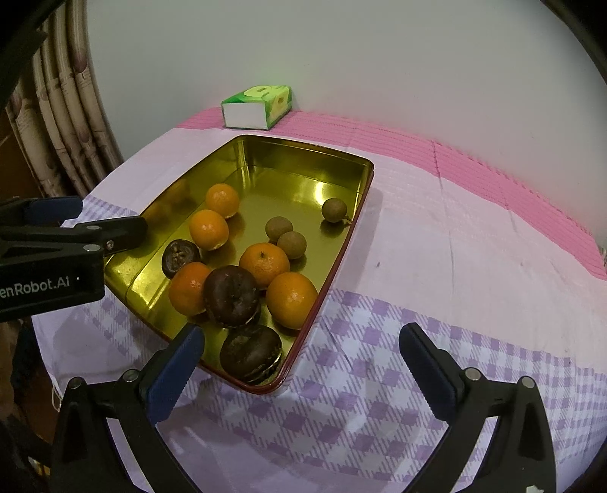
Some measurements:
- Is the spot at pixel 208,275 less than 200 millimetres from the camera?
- Yes
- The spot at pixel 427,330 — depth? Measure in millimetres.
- Its depth is about 166 millimetres.
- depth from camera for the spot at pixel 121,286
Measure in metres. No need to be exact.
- The spot at pixel 121,286 sits about 0.17 metres away.
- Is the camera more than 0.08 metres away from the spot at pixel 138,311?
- Yes
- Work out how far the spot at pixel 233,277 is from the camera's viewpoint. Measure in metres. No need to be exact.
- Looks like 0.15 metres.
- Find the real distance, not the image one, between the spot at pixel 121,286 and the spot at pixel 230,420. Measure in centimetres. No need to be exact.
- Estimated: 15 centimetres.
